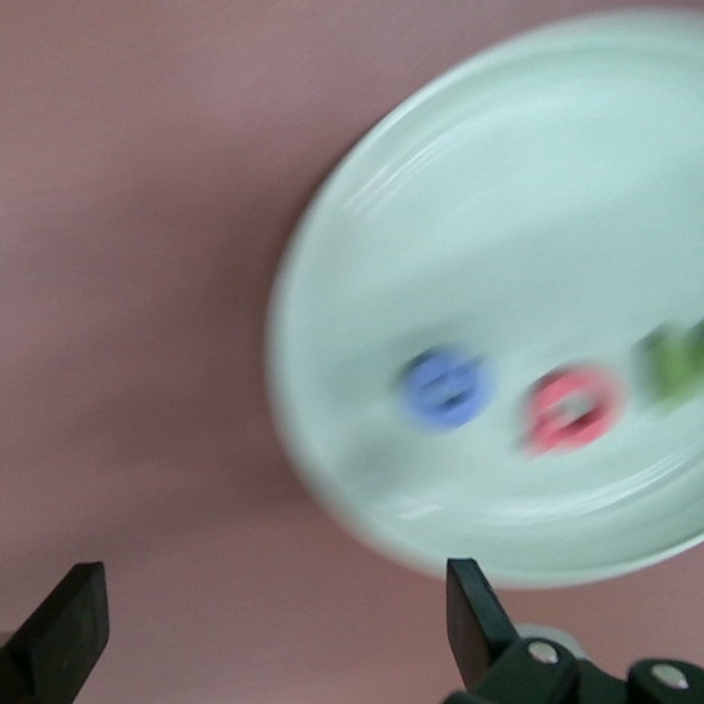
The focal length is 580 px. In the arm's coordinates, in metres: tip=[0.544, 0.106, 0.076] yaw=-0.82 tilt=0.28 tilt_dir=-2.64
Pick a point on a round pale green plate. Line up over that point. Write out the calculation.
Round pale green plate: at (341, 490)
Where the gripper would land: (299, 430)
Gap right in the picture: about 0.018 m
Gap up in the picture: about -0.010 m
Picture right, in the arm's axes = (cos(yaw), sin(yaw)) = (cos(-0.82), sin(-0.82)) = (0.682, -0.731)
Picture up, in the arm's axes = (-sin(yaw), cos(yaw)) = (0.731, 0.682)
Move = gap right * picture right + gap up * picture up = 0.018 * (0.682, -0.731) + (-0.010) * (0.731, 0.682) = (0.005, -0.020) m
Target = tip + move = (0.544, 0.106) + (0.005, -0.020) = (0.549, 0.086) m
Length of the move = sqrt(0.005^2 + (-0.020)^2) = 0.021 m
Already lined up (within 0.02 m)? 0.021 >= 0.02, so no
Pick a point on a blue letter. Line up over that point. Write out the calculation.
Blue letter: at (445, 387)
Where the gripper would land: (299, 430)
Gap right in the picture: about 0.056 m
Gap up in the picture: about 0.024 m
Picture right, in the arm's axes = (cos(yaw), sin(yaw)) = (cos(-0.82), sin(-0.82)) = (0.682, -0.731)
Picture up, in the arm's axes = (-sin(yaw), cos(yaw)) = (0.731, 0.682)
Move = gap right * picture right + gap up * picture up = 0.056 * (0.682, -0.731) + 0.024 * (0.731, 0.682) = (0.056, -0.025) m
Target = tip + move = (0.544, 0.106) + (0.056, -0.025) = (0.600, 0.081) m
Length of the move = sqrt(0.056^2 + (-0.025)^2) = 0.061 m
Already lined up (within 0.02 m)? 0.061 >= 0.02, so no
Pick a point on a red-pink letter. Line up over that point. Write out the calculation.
Red-pink letter: at (570, 410)
Where the gripper would land: (299, 430)
Gap right in the picture: about 0.106 m
Gap up in the picture: about 0.014 m
Picture right, in the arm's axes = (cos(yaw), sin(yaw)) = (cos(-0.82), sin(-0.82)) = (0.682, -0.731)
Picture up, in the arm's axes = (-sin(yaw), cos(yaw)) = (0.731, 0.682)
Move = gap right * picture right + gap up * picture up = 0.106 * (0.682, -0.731) + 0.014 * (0.731, 0.682) = (0.083, -0.068) m
Target = tip + move = (0.544, 0.106) + (0.083, -0.068) = (0.627, 0.038) m
Length of the move = sqrt(0.083^2 + (-0.068)^2) = 0.107 m
Already lined up (within 0.02 m)? 0.107 >= 0.02, so no
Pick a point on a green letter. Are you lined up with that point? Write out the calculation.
Green letter: at (695, 357)
Where the gripper would land: (299, 430)
Gap right in the picture: about 0.149 m
Gap up in the picture: about 0.036 m
Picture right, in the arm's axes = (cos(yaw), sin(yaw)) = (cos(-0.82), sin(-0.82)) = (0.682, -0.731)
Picture up, in the arm's axes = (-sin(yaw), cos(yaw)) = (0.731, 0.682)
Move = gap right * picture right + gap up * picture up = 0.149 * (0.682, -0.731) + 0.036 * (0.731, 0.682) = (0.128, -0.084) m
Target = tip + move = (0.544, 0.106) + (0.128, -0.084) = (0.672, 0.022) m
Length of the move = sqrt(0.128^2 + (-0.084)^2) = 0.153 m
Lined up (within 0.02 m)? 0.153 >= 0.02, so no
